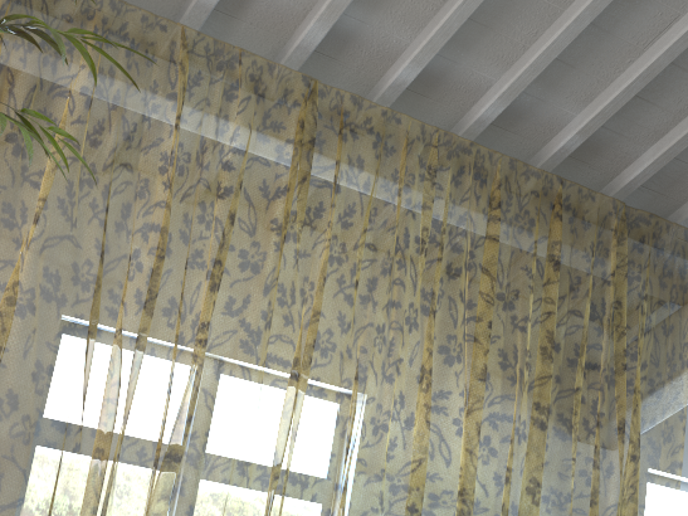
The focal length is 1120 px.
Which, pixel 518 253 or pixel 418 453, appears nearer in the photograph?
pixel 518 253

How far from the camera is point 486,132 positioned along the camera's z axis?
4.75 meters

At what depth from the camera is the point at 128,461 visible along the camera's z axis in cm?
914

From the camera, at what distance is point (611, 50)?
4.44m

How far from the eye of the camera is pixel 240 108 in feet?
31.7

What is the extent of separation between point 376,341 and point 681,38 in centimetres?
470

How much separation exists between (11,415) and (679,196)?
5829 mm

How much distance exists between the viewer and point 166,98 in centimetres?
968

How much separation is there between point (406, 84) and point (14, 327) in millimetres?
5751

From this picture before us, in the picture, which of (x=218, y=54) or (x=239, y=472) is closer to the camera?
(x=239, y=472)

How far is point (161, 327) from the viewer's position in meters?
9.48

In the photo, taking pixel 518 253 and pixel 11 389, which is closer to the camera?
pixel 11 389

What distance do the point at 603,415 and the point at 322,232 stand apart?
285 cm

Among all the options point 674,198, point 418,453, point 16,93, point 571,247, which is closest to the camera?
point 674,198

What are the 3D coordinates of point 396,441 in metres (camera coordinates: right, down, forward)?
(0.44, 1.53, 9.38)

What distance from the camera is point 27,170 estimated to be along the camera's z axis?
9719 mm

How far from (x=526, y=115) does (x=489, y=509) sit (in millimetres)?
5467

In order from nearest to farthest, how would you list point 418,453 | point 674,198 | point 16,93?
point 674,198
point 16,93
point 418,453

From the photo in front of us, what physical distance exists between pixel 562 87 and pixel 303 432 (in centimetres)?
539

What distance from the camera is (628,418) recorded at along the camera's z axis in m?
9.83

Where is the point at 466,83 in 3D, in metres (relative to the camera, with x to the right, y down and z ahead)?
(0.49, -0.70, 4.51)

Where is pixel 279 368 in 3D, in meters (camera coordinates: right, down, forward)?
(-0.54, 0.93, 9.40)

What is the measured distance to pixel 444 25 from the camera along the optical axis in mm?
4172
